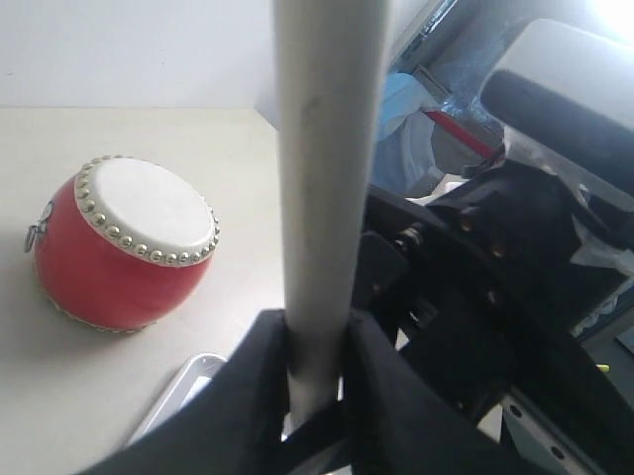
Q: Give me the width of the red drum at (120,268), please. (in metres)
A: 0.13 metres
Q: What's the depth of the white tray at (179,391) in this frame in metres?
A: 0.41 metres
